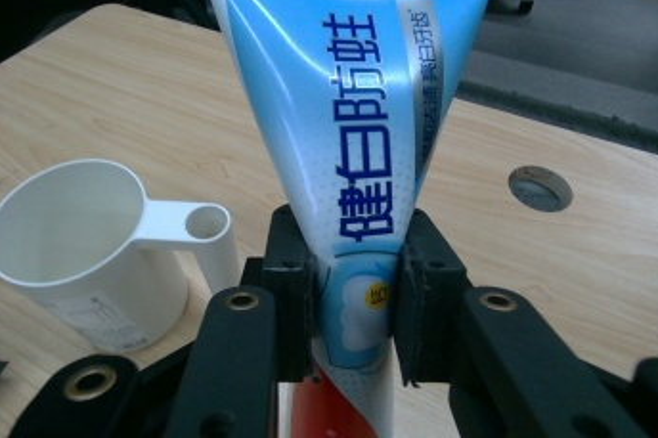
What is the real-world size of the cup seen at column 73, row 251 at its longest? Reply in plain English. -> I make the cup seen at column 73, row 251 about 10.7 cm.
How far away from the viewer does the cup seen at column 73, row 251 sit? Reply in plain English. -> 24.7 cm.
From this photo, how wide is the cup seen at column 73, row 251? Reply in plain English. -> I'd put it at 7.3 cm.
